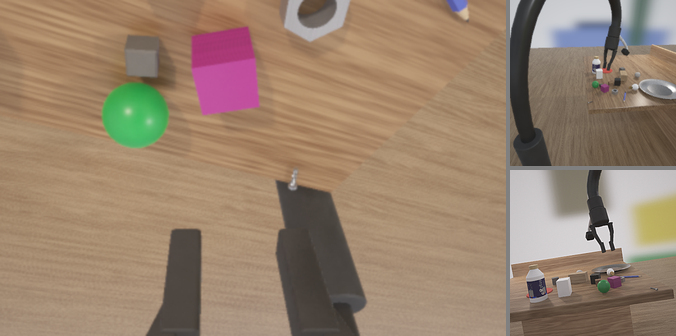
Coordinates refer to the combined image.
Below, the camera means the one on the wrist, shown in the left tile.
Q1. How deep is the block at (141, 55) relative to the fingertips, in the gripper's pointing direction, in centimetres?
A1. 10.6 cm

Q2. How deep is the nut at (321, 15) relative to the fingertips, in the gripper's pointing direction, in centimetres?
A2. 11.6 cm

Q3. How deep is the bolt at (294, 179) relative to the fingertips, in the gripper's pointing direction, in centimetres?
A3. 15.3 cm

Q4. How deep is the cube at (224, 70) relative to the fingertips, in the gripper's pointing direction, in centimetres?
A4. 9.2 cm

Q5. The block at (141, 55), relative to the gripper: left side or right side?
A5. left

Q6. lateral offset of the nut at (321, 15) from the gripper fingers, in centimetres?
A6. right 5.2 cm

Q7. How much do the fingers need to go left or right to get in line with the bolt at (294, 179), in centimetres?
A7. right 6.4 cm

